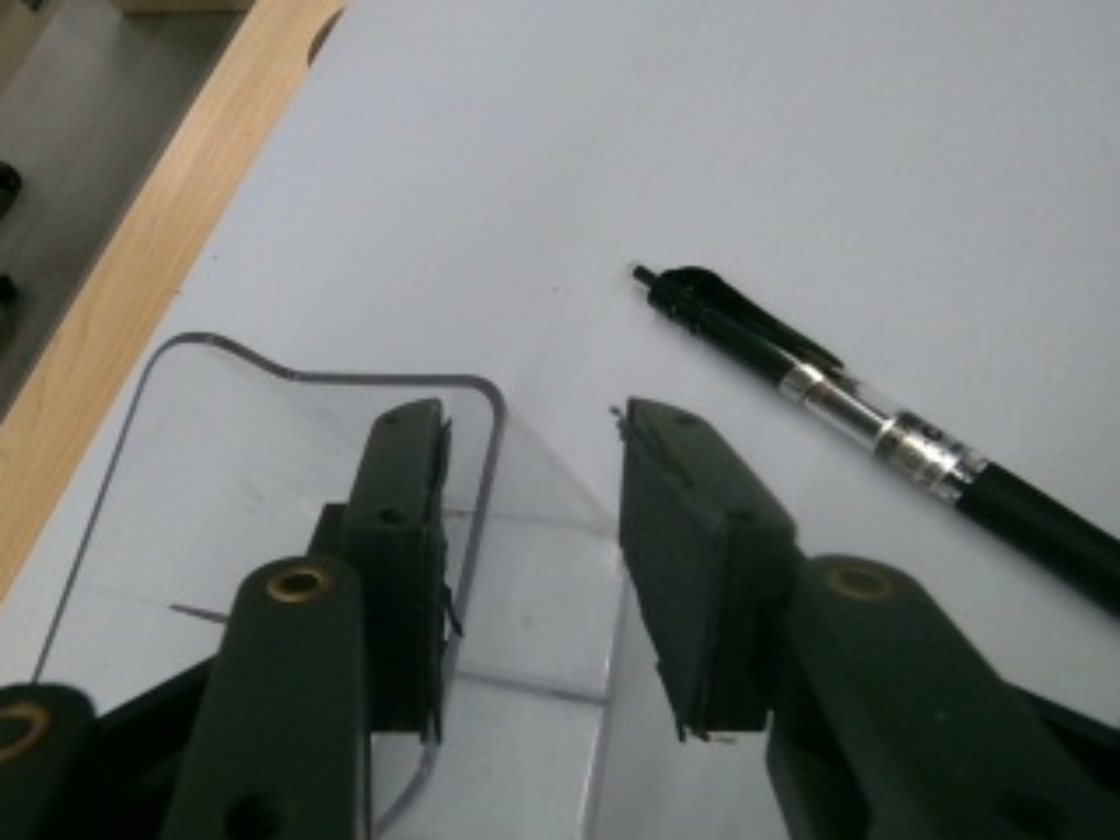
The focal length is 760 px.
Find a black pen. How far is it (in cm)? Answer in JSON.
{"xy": [1111, 572], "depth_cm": 13.7}
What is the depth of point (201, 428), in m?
0.27
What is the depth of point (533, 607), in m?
0.19
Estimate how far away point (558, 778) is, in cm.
17.2
